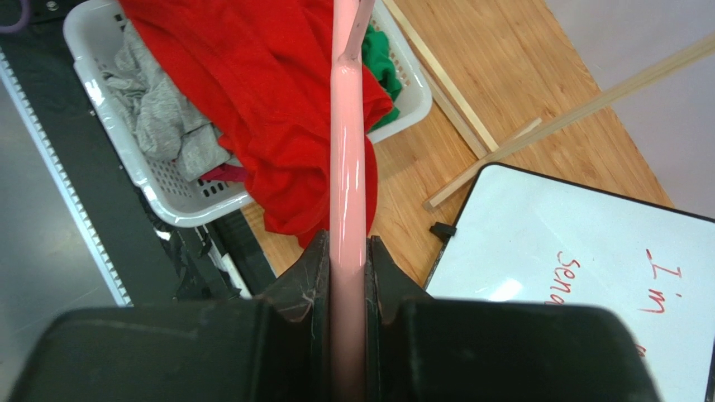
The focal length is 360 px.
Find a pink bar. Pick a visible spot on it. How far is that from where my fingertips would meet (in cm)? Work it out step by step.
Where the fingertips would meet: pixel (351, 241), depth ≈ 14.9 cm
Pink bar: pixel (347, 185), depth ≈ 11.6 cm
Ahead = object depth − fingertip depth = 11.6 − 14.9 = -3.3 cm
Right of the fingertips ≈ -0.1 cm
Down from the fingertips ≈ -2.2 cm
Straight-line distance = √(ahead² + right² + down²) = √((-3.3)² + (-0.1)² + (-2.2)²) = 4.0 cm
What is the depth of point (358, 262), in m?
0.11
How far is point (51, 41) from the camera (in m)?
0.44
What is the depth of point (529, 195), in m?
0.50
